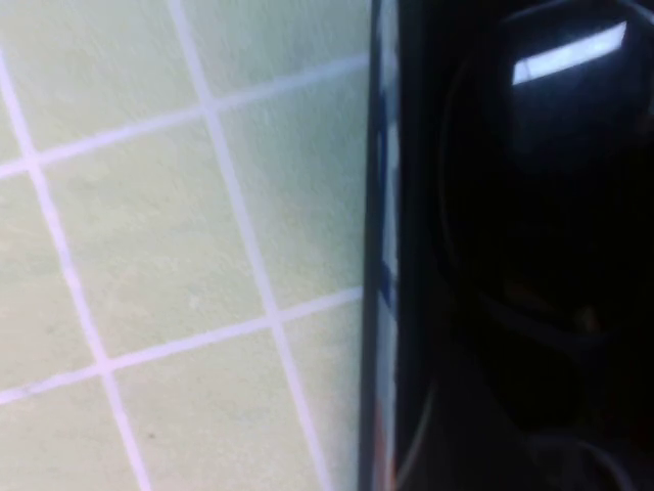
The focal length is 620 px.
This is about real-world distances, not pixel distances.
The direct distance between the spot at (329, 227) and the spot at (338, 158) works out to 0.015 metres.
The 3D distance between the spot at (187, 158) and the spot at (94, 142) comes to 0.020 metres.
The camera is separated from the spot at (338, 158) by 0.134 metres.
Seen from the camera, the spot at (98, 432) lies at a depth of 0.141 metres.
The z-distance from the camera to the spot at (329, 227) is 0.135 metres.
